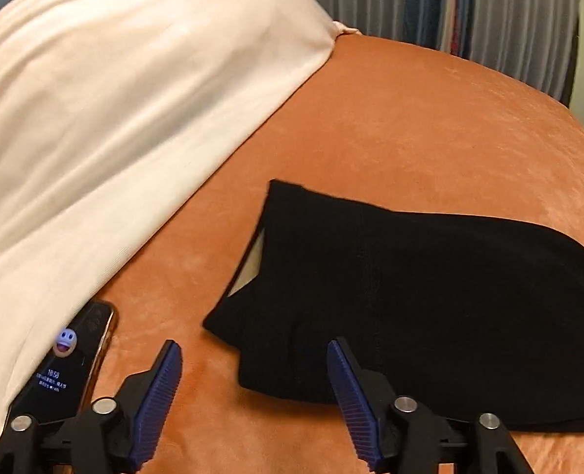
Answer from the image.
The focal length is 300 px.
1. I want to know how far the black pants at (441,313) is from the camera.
21.4 centimetres
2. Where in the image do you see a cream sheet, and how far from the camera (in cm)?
(97,136), 34.6 centimetres
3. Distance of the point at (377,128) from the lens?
48.0 centimetres
